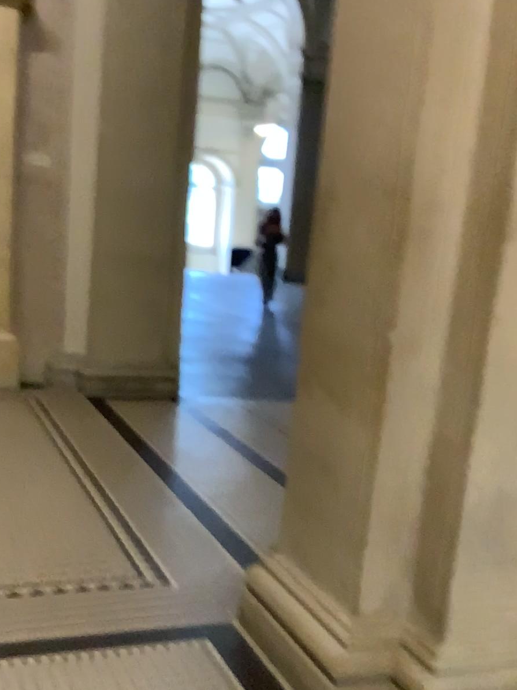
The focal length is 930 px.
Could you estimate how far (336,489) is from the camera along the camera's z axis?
8.84ft

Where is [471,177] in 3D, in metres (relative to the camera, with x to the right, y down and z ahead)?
(0.54, -0.42, 2.43)

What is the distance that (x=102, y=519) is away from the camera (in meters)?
4.06

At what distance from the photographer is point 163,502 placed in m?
4.34

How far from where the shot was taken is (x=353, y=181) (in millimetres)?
2689

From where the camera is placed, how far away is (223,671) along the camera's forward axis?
278cm

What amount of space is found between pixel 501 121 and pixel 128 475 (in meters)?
2.91

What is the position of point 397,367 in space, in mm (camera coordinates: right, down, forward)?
(366, 61, 2477)

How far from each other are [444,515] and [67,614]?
4.47 feet

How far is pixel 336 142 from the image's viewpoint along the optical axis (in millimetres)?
2841

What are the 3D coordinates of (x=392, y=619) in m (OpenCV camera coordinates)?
(0.38, 0.78, 2.60)

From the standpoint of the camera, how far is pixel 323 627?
262cm

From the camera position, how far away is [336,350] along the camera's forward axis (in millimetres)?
2718

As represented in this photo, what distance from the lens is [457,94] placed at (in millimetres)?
2411
